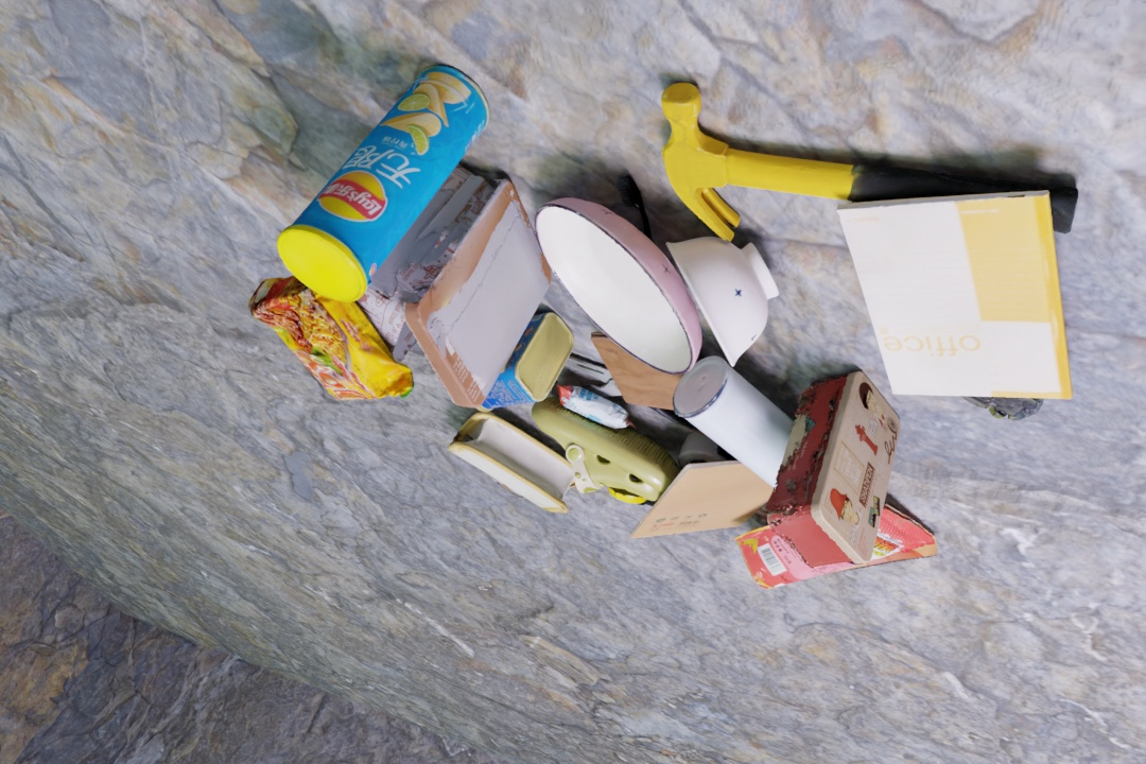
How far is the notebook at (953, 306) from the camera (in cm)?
73.9
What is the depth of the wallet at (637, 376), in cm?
97.6
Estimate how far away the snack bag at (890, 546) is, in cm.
109.6
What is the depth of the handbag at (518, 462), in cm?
125.4
